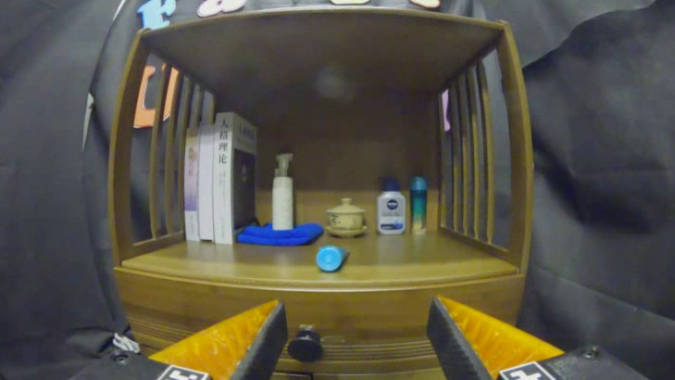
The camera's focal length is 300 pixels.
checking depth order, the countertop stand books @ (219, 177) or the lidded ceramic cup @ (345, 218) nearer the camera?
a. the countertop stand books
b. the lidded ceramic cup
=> a. the countertop stand books
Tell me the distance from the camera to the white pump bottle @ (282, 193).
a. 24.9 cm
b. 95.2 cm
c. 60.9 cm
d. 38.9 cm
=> c. 60.9 cm
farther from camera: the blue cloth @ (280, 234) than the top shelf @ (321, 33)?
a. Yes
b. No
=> a. Yes
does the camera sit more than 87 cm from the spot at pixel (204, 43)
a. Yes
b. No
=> b. No
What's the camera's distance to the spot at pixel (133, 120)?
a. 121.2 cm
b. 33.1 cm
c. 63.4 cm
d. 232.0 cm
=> b. 33.1 cm
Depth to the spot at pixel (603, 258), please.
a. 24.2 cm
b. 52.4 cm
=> b. 52.4 cm
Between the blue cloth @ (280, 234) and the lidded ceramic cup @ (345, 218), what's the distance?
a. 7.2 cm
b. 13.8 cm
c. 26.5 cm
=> b. 13.8 cm
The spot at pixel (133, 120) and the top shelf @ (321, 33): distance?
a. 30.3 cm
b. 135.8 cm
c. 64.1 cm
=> a. 30.3 cm
